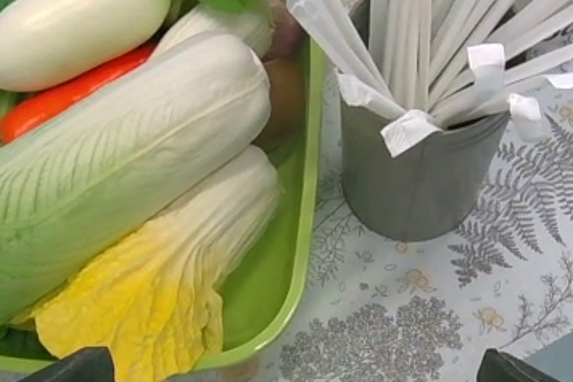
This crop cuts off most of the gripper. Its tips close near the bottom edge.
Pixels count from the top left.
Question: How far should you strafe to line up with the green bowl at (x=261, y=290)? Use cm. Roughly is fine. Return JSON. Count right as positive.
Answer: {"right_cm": -3}

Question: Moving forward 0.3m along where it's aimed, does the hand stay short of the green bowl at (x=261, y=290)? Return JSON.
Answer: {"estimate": false}

